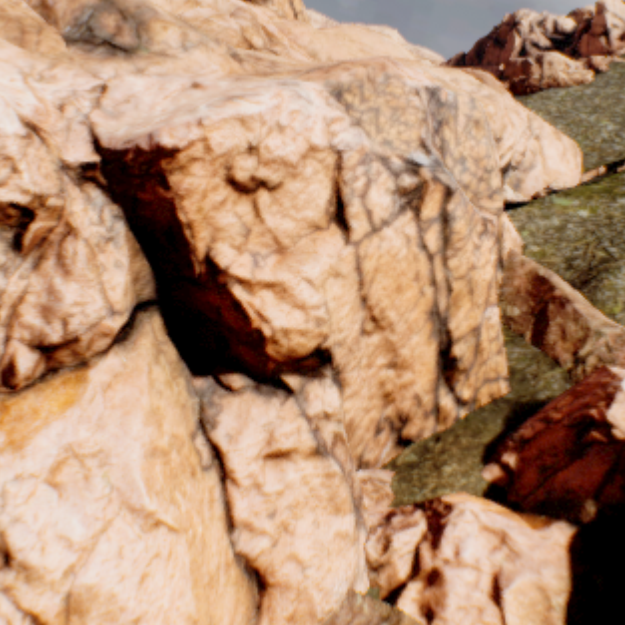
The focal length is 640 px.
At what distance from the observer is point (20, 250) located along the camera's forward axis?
19.0 meters

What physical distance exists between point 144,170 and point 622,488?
62.2 ft

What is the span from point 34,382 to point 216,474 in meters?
6.24

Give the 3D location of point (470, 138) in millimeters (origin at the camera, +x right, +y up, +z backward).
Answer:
(7192, 7924, -27708)

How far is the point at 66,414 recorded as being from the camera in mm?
18559

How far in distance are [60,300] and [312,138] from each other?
379 inches

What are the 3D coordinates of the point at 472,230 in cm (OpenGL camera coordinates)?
(669, 351, -2613)

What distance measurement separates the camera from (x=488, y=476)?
1035 inches

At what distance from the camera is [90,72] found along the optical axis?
2470cm

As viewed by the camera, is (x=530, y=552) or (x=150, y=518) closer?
(x=150, y=518)

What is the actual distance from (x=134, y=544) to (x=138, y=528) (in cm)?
39

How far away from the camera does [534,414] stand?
28.6 m

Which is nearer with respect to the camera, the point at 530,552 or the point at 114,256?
the point at 114,256

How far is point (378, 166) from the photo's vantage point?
74.6 feet

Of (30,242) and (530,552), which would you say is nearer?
(30,242)

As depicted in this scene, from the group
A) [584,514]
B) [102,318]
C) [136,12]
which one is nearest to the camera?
[102,318]

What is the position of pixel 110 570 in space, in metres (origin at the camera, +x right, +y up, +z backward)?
(-4.80, -5.96, -17.21)

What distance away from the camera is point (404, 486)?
85.2 feet

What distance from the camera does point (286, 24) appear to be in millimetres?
40530

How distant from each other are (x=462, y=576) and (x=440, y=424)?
8299 mm

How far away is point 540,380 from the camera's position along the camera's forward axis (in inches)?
1235

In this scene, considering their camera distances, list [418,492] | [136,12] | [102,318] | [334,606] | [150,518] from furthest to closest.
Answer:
[136,12] > [418,492] > [334,606] > [102,318] > [150,518]

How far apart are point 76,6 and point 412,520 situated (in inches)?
985
